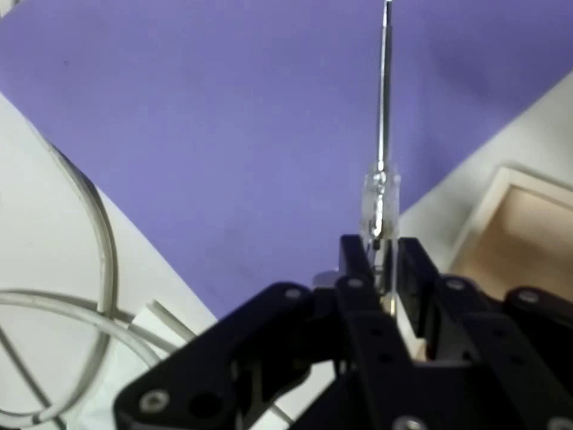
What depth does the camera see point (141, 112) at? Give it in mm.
281 mm
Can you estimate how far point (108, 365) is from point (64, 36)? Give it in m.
0.221 m
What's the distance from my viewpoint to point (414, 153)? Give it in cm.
24.1 cm
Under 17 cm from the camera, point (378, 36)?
no
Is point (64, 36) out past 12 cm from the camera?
yes
